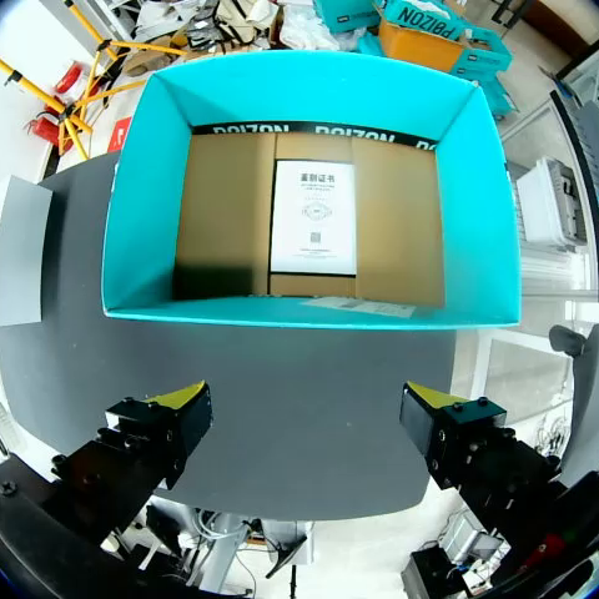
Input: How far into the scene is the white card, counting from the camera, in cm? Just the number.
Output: 35
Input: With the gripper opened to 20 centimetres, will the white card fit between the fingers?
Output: Yes.
